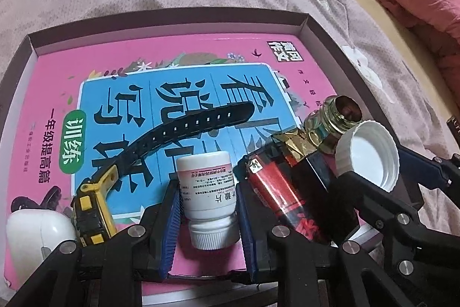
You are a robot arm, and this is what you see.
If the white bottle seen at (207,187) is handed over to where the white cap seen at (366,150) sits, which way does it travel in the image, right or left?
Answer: Right
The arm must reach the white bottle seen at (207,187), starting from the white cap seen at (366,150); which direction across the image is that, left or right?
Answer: Left
